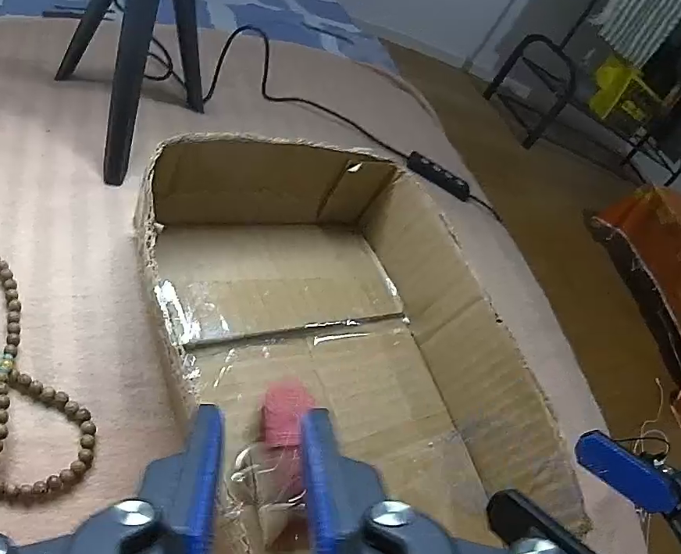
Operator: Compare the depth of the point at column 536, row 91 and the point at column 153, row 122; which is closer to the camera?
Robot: That would be the point at column 153, row 122.
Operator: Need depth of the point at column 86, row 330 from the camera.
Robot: Estimated at 20.7 centimeters.
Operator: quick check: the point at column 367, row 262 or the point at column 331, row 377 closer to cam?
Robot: The point at column 331, row 377 is closer to the camera.
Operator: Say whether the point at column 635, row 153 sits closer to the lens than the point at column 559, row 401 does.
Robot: no
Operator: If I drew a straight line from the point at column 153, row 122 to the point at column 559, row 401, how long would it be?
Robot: 38.1 centimeters
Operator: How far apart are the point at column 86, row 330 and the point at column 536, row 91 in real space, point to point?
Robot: approx 245.8 centimeters
